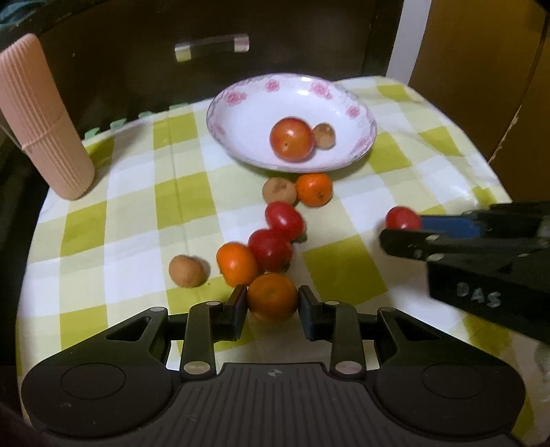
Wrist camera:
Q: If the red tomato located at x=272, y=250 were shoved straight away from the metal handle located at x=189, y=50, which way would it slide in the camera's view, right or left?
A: right
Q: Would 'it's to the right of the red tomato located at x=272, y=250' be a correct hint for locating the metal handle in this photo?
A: no
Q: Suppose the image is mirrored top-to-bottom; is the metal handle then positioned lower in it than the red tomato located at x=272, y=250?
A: yes
